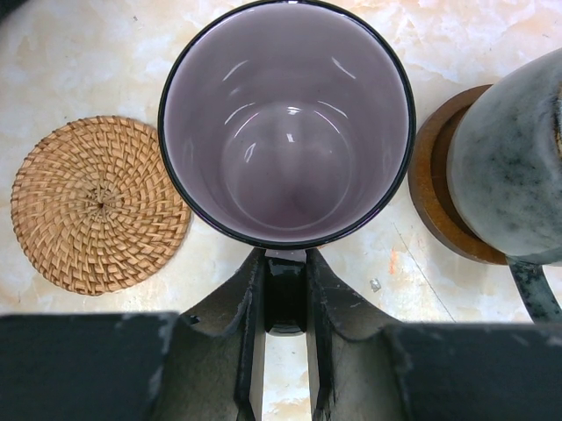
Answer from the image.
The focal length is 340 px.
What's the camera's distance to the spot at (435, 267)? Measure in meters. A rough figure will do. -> 0.20 m.
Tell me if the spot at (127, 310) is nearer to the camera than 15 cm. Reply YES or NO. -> NO.
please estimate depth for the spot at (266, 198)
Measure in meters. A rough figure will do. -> 0.16 m.
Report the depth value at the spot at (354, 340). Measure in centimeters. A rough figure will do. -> 4 cm.
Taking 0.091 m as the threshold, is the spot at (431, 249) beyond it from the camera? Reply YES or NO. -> YES.
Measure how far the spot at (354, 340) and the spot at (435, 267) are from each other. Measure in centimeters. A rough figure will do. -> 18 cm.
